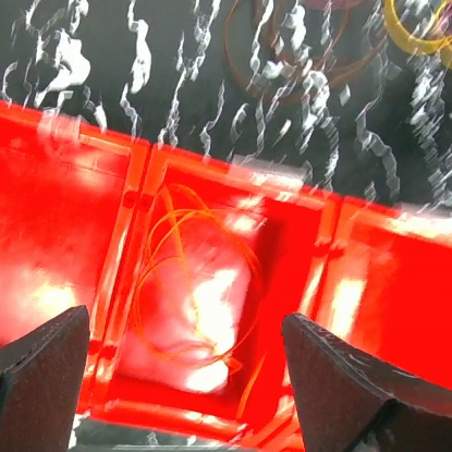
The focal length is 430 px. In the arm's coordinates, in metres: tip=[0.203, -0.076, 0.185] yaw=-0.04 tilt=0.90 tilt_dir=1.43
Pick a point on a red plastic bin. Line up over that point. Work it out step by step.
Red plastic bin: at (212, 278)
Spot straight below the gripper: (160, 297)
Gap right in the picture ≈ 0.040 m
Gap up in the picture ≈ 0.015 m
Picture right, in the arm's axes = (cos(yaw), sin(yaw)) = (cos(-0.04), sin(-0.04)) = (0.999, -0.040)
Picture up, in the arm's axes = (-sin(yaw), cos(yaw)) = (0.040, 0.999)
Move = gap right × picture right + gap up × picture up = 0.040 × (0.999, -0.040) + 0.015 × (0.040, 0.999) = (0.041, 0.013) m
New position = tip + move = (0.203, -0.076) + (0.041, 0.013) = (0.244, -0.063) m
Length of the move = √(0.041² + 0.013²) = 0.043 m
Lined up already (within 0.02 m)? 0.043 ≥ 0.02, so no
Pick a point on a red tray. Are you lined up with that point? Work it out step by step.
Red tray: at (16, 218)
Spot straight below the gripper: (160, 297)
Gap right in the picture ≈ -0.105 m
Gap up in the picture ≈ 0.057 m
Picture right, in the arm's axes = (cos(yaw), sin(yaw)) = (cos(-0.04), sin(-0.04)) = (0.999, -0.040)
Picture up, in the arm's axes = (-sin(yaw), cos(yaw)) = (0.040, 0.999)
Move = gap right × picture right + gap up × picture up = -0.105 × (0.999, -0.040) + 0.057 × (0.040, 0.999) = (-0.103, 0.061) m
New position = tip + move = (0.203, -0.076) + (-0.103, 0.061) = (0.100, -0.015) m
Length of the move = √((-0.103)² + 0.061²) = 0.120 m
Lined up (within 0.02 m)? 0.120 ≥ 0.02, so no
